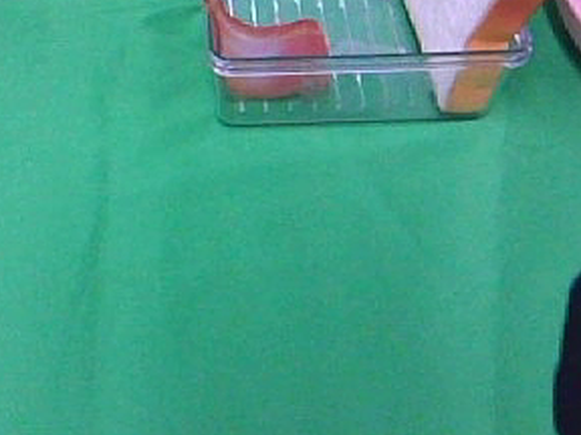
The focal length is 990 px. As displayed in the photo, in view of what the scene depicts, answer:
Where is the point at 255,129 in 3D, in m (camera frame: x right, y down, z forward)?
(-0.015, -0.039, 0.446)

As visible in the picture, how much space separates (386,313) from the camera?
40.5 centimetres

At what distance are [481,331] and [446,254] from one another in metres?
0.034

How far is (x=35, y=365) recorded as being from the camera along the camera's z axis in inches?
14.88

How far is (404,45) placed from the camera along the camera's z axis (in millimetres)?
478

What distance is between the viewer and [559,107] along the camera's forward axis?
18.42 inches

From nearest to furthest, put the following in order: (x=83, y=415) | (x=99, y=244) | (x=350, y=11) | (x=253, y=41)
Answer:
(x=83, y=415) → (x=99, y=244) → (x=253, y=41) → (x=350, y=11)

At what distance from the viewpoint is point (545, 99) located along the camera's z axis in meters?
0.470

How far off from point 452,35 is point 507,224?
83 millimetres

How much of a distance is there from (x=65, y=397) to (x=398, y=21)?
9.44 inches

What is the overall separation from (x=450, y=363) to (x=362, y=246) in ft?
0.186

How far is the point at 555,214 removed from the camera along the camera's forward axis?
1.434ft

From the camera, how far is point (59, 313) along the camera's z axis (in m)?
0.390

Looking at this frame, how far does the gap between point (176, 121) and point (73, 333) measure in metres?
0.110

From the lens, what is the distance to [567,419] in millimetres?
129

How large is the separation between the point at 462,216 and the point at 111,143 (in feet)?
0.500

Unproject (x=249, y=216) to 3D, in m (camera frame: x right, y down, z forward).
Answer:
(-0.017, 0.000, 0.422)

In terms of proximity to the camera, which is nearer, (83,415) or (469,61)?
(83,415)

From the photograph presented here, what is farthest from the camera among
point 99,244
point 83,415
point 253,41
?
point 253,41

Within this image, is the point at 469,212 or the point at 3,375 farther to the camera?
the point at 469,212

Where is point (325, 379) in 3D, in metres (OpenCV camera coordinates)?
(0.012, 0.060, 0.388)

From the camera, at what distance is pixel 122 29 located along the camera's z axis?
18.52 inches
